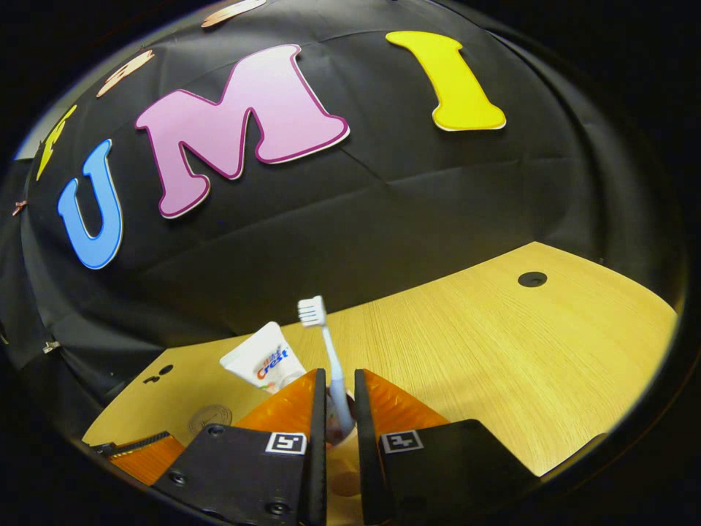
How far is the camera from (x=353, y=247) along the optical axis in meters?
0.389

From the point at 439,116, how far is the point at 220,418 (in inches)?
24.92

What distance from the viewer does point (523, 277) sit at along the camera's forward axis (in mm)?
317

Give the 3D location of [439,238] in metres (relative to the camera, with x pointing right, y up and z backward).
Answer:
(0.158, 0.049, -0.391)

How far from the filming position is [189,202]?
318mm

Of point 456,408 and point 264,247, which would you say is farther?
point 264,247

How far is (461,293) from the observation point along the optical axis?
359 mm

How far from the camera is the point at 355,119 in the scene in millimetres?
298

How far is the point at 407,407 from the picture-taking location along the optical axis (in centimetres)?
8.9

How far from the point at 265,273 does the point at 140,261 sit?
30.8cm

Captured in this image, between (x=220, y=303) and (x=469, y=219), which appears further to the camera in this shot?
(x=220, y=303)

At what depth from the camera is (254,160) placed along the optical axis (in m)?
0.310

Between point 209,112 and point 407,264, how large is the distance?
0.468 metres

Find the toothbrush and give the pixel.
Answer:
(328, 351)

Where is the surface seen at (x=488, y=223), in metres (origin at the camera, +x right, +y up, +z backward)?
(0.260, 0.085, -0.380)

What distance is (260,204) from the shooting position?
34.1 cm

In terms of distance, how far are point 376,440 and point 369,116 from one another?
407 mm

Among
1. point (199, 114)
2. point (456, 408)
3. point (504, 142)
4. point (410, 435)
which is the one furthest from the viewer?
point (504, 142)
